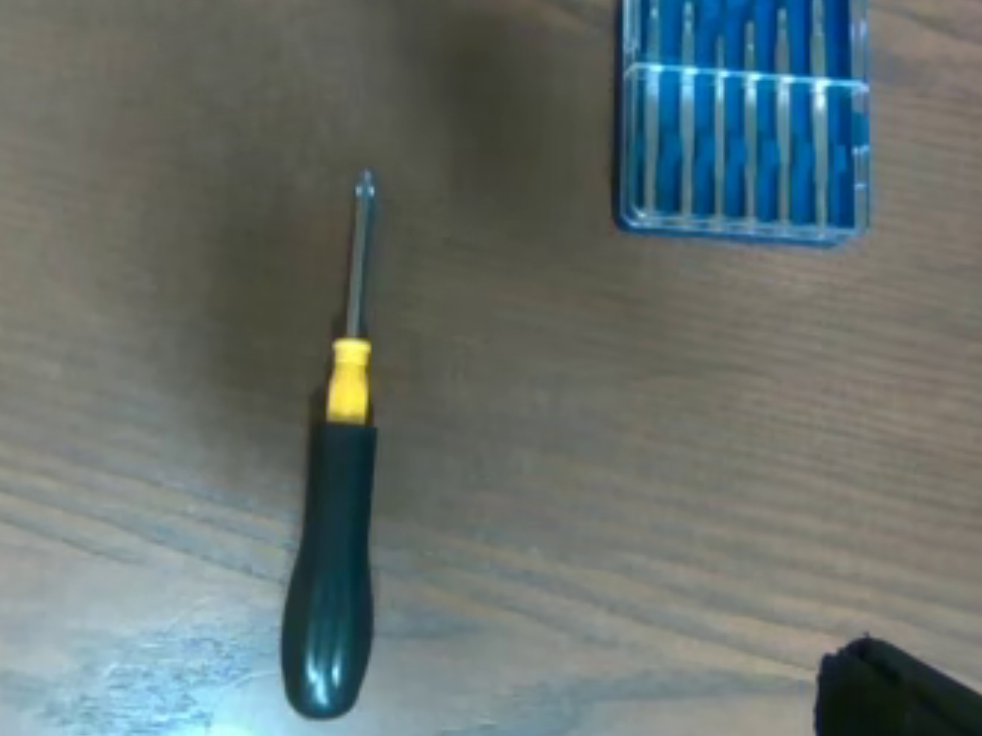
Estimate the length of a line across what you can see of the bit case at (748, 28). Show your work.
Physical span: about 7.4 cm
Edges: (621, 28), (864, 28)
Span in pixels = 864 - 621 = 243 px
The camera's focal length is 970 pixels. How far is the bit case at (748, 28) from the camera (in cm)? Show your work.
Distance from the camera = focal length * physical span / span in pixels = 970 * 7.4 / 243 = 29.5 cm
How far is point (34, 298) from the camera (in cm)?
27.7
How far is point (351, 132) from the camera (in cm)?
28.7
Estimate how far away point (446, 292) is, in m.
0.281
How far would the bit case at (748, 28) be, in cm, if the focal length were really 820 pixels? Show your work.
Distance from the camera = focal length * physical span / span in pixels = 820 * 7.4 / 243 = 25.0 cm
